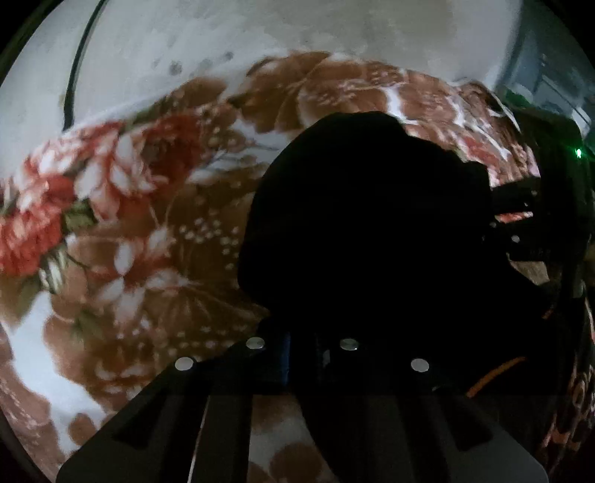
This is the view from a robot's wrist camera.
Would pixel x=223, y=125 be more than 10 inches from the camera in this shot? nope
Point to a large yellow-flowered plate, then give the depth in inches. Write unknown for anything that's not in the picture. unknown
